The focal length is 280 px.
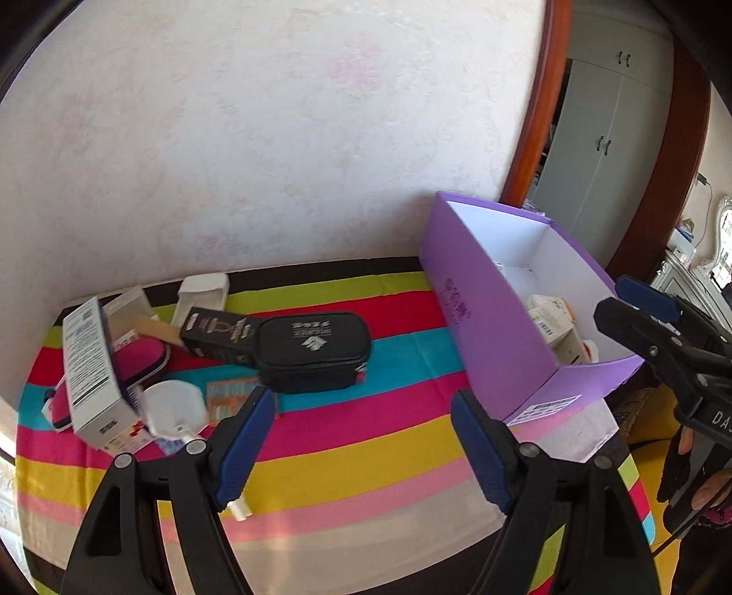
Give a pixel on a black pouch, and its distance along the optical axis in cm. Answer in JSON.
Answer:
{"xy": [311, 352], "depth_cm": 22.0}

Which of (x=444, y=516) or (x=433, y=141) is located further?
(x=433, y=141)

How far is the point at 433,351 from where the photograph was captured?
1.004ft

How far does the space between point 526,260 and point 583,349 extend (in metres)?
0.236

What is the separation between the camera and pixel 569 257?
365 mm

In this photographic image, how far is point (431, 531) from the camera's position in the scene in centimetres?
17.3

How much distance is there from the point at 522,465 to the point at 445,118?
389 mm

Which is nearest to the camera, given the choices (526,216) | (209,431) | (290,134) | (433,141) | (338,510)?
(338,510)

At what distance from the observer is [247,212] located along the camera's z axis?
327 millimetres

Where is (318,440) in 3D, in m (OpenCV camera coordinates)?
(-0.037, 0.106, 0.222)

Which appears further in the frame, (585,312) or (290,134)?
(585,312)

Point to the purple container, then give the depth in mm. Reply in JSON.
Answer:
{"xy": [494, 329], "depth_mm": 234}

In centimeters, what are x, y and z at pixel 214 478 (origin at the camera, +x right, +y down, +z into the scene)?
(-4.1, 4.5, 6.1)

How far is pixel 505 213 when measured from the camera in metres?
0.383

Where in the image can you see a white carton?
[92,370]

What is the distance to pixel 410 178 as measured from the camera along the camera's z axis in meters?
0.356

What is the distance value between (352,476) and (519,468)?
0.566 ft

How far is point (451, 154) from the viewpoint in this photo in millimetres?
339

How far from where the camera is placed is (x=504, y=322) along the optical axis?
221 millimetres

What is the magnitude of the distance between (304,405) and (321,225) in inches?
9.62
